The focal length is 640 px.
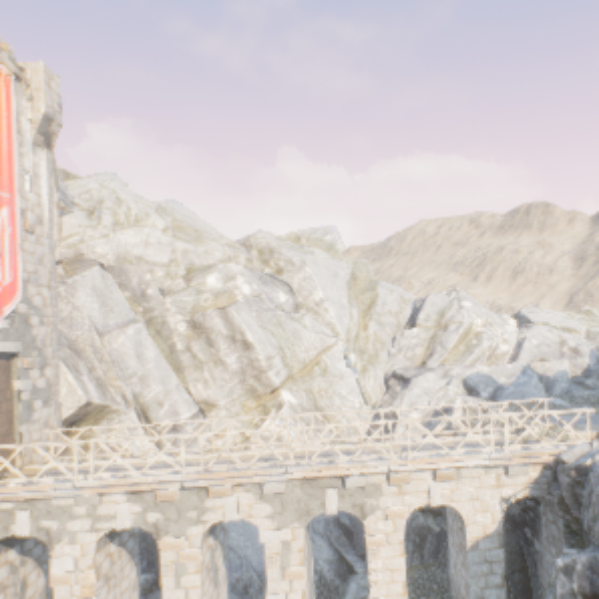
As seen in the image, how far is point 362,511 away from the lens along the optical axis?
61.9 ft

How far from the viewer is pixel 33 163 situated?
84.8 ft

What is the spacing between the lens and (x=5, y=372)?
911 inches

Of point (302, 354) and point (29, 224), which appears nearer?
point (29, 224)

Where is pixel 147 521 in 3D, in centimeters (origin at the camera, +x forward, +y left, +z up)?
(1937, 425, -652)

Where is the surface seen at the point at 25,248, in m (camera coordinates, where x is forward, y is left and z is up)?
(24.76, 9.42, 1.71)

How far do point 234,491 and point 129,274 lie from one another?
1925 cm

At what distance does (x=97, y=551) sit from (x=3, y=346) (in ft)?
24.4

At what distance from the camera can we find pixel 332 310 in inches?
1572

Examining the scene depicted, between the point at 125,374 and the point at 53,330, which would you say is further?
the point at 125,374

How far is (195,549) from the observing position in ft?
62.8

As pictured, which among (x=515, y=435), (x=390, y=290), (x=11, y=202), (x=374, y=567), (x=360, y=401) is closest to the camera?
(x=374, y=567)

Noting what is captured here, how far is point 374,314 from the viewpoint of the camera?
42.6 meters

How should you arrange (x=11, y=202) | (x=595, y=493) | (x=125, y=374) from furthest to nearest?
(x=125, y=374), (x=11, y=202), (x=595, y=493)

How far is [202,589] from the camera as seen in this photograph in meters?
19.1

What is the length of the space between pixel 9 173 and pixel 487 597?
68.0 feet

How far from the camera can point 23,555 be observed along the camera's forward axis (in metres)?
21.8

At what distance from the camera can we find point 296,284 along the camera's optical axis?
41100 millimetres

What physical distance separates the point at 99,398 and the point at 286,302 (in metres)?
13.4

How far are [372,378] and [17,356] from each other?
20365 millimetres

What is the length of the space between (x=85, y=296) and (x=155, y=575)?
13.2m

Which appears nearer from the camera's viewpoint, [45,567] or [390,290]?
[45,567]

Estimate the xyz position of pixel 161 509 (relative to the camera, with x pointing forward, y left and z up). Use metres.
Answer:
(19.36, 3.86, -6.18)
